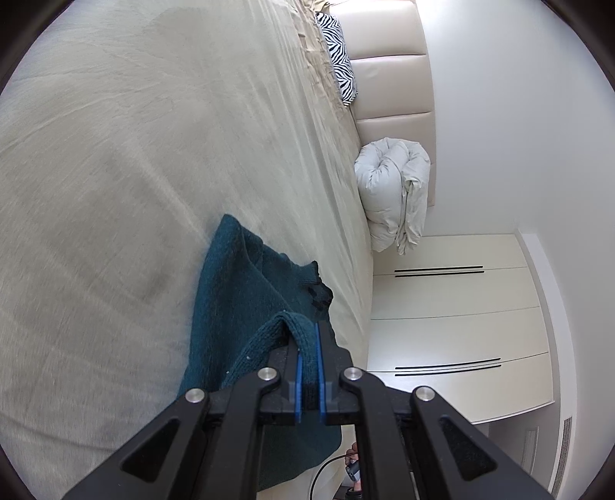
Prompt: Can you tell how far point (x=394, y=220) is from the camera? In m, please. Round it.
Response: 1.3

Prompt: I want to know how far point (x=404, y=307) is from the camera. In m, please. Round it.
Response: 2.1

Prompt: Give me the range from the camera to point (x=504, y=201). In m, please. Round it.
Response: 1.8

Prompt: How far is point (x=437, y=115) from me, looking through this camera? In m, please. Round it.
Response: 1.3

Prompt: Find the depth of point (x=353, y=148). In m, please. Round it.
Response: 1.2

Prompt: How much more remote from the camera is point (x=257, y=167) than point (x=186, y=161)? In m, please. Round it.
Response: 0.1

